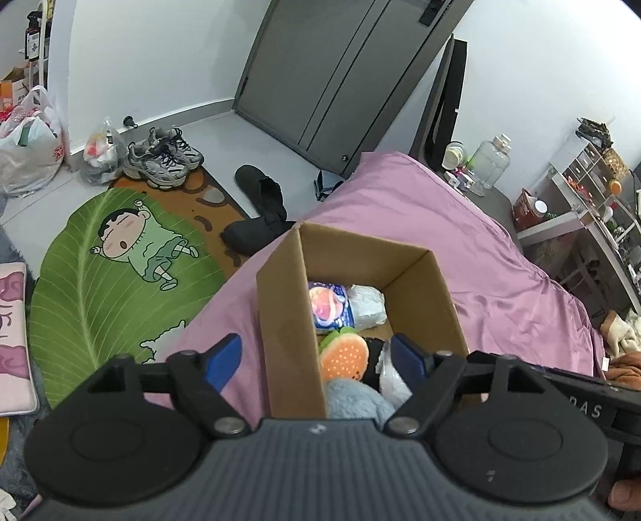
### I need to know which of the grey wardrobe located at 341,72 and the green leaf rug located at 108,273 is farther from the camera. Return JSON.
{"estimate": "grey wardrobe"}

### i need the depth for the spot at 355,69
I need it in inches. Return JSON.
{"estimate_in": 41.2}

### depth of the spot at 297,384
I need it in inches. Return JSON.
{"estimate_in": 7.5}

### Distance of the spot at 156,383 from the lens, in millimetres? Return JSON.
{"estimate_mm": 83}

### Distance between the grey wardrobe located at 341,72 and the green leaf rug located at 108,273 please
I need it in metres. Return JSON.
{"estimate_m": 1.152}

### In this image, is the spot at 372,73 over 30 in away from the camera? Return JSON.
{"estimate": true}

